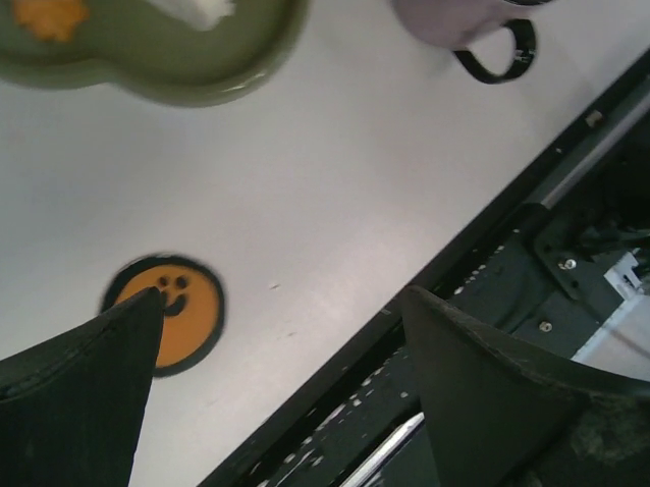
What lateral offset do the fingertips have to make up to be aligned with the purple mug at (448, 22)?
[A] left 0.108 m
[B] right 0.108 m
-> B
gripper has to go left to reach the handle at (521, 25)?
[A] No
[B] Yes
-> A
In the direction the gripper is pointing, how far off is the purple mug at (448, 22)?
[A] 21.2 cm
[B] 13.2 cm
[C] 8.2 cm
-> A
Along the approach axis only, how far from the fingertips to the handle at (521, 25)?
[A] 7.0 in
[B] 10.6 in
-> A
